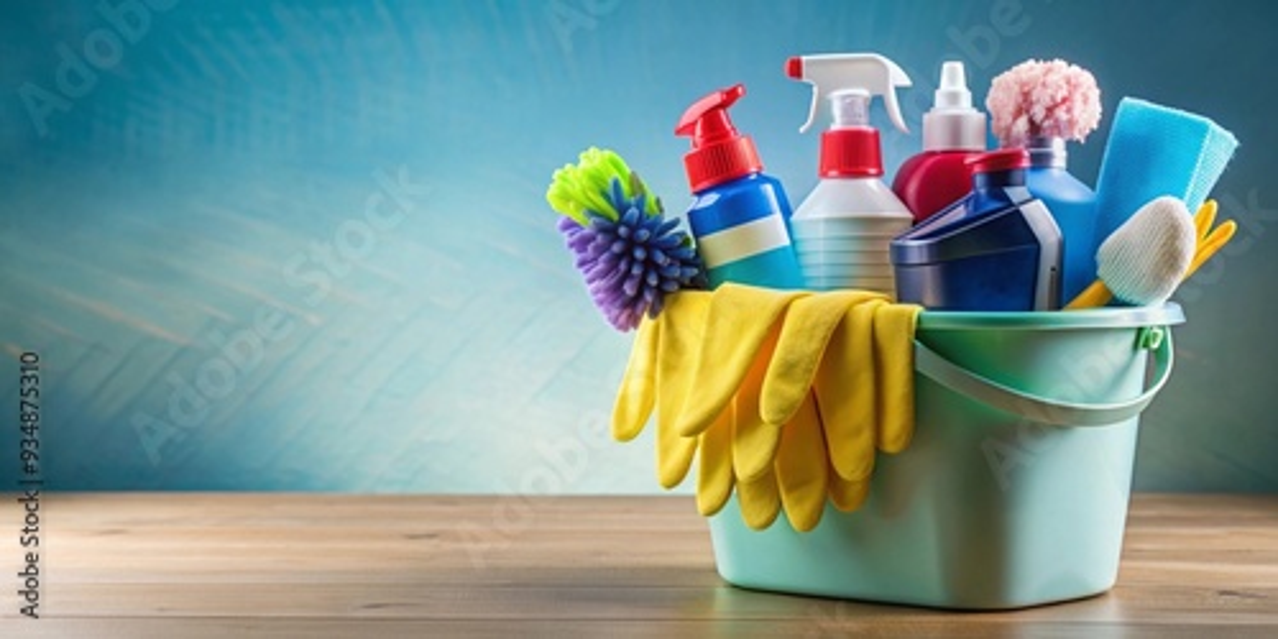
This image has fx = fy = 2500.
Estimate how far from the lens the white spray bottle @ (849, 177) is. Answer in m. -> About 1.566 m
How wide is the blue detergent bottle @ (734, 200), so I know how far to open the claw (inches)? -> About 2.4 in
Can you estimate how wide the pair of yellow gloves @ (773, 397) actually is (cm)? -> About 18.0 cm
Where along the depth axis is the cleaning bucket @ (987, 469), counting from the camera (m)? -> About 1.492 m
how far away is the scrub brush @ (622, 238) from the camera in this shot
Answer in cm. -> About 156.4 cm
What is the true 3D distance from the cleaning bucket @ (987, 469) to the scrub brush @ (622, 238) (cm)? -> About 26.9 cm
